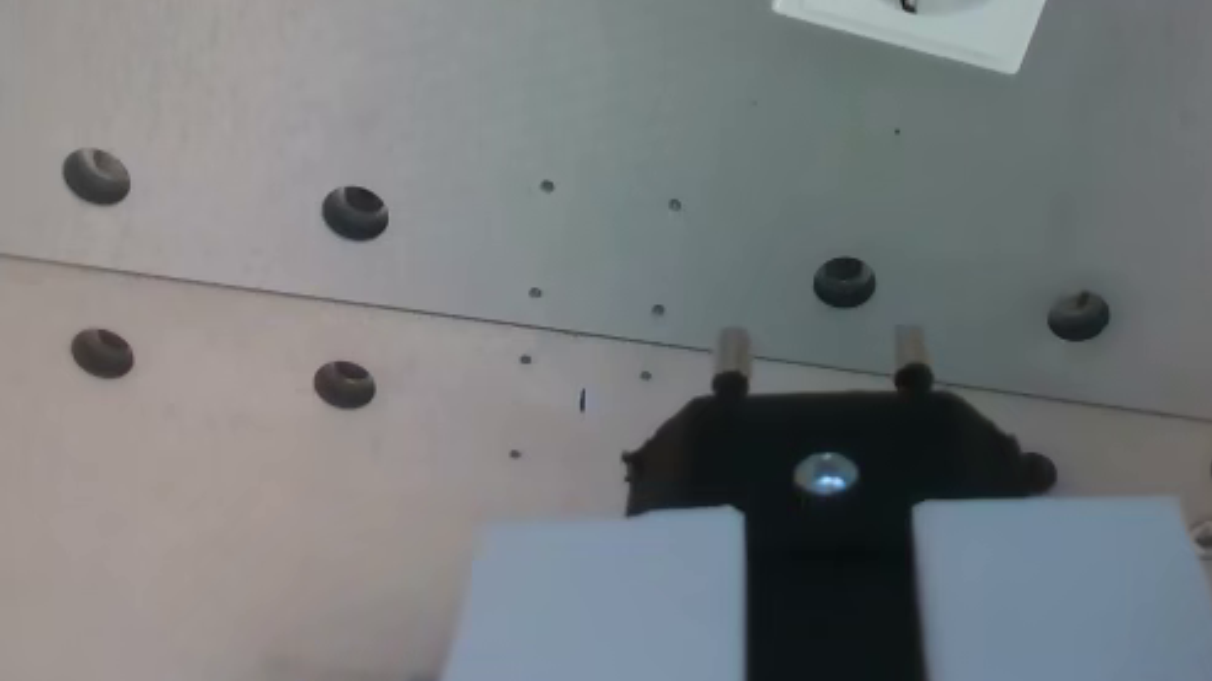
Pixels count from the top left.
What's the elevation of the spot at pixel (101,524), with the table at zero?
Approximately 0.0 cm
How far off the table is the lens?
Approximately 36.6 cm
